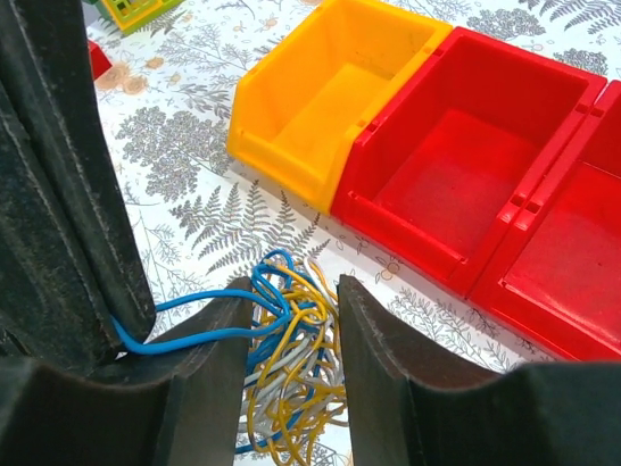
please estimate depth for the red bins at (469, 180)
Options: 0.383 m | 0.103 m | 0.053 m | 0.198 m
0.383 m
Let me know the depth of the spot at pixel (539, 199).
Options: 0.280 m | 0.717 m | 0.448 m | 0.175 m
0.280 m
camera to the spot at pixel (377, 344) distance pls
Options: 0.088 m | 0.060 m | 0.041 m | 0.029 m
0.088 m
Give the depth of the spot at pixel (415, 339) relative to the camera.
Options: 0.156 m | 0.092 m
0.092 m
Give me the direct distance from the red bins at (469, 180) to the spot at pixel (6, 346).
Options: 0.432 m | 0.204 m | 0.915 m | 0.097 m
0.432 m
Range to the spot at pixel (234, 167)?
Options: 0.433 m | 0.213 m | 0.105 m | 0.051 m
0.433 m
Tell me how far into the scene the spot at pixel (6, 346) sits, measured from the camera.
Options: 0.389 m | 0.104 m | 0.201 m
0.389 m
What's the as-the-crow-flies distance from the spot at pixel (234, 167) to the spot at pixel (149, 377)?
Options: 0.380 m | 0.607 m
0.380 m
